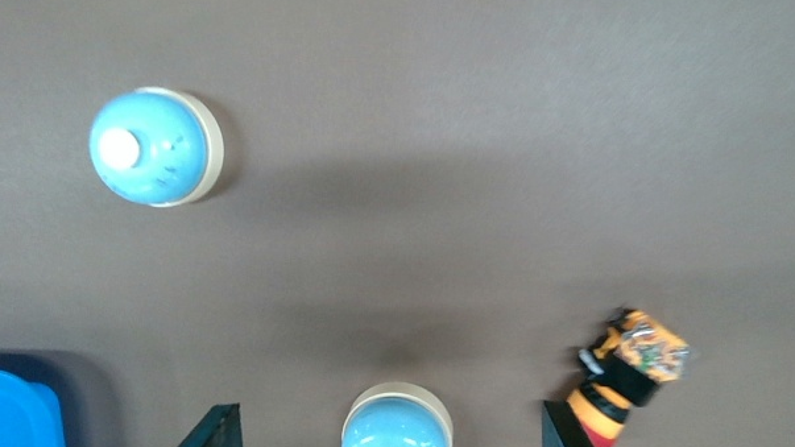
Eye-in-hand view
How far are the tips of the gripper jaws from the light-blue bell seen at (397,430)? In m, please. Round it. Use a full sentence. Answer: The light-blue bell seen at (397,430) is located 0.11 m from the end effector's fingertips.
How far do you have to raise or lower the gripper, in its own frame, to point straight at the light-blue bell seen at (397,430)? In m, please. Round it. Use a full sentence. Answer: The up/down move of the end effector in its own frame that lines it up with the light-blue bell seen at (397,430) is 0.06 m down.
